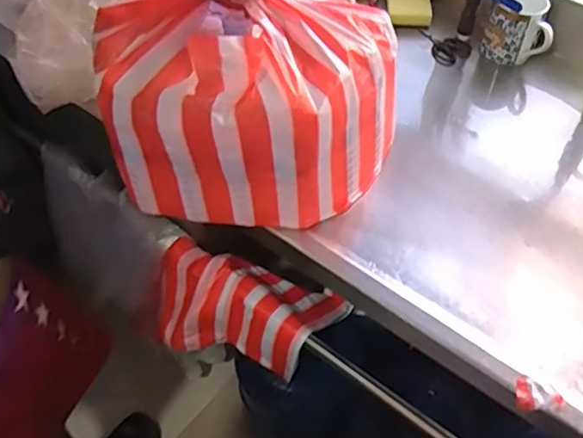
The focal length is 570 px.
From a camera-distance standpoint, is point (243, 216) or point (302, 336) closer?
point (243, 216)

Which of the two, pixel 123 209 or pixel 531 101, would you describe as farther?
pixel 123 209

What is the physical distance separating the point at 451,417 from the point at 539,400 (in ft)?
2.035

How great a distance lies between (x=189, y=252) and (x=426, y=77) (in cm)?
54.5

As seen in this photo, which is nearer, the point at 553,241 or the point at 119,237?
the point at 553,241

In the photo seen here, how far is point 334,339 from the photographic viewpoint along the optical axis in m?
1.290

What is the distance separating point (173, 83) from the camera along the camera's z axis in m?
0.587

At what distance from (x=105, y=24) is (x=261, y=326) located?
578 millimetres

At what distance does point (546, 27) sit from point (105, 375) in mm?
1196

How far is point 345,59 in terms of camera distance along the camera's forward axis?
0.615 metres

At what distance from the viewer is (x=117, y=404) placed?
4.721 feet

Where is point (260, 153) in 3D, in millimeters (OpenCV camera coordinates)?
(-32, -70, 606)

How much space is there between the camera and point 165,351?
141.4 cm

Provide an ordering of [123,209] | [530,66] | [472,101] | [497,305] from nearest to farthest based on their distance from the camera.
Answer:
[497,305] → [530,66] → [472,101] → [123,209]

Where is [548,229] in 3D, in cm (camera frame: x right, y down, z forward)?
(34.5, 1.4, 74.2)

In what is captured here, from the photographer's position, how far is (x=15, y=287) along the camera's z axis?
67.0 centimetres

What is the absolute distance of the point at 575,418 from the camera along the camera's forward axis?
57.6 centimetres

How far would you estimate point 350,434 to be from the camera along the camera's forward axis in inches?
54.32

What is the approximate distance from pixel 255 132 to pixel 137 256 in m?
0.655

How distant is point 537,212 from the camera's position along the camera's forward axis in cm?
76.1

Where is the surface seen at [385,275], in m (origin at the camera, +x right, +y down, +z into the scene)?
(0.116, 0.069, 0.691)

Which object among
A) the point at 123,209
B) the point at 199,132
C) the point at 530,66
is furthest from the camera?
the point at 123,209

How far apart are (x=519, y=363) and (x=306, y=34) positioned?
0.431 metres
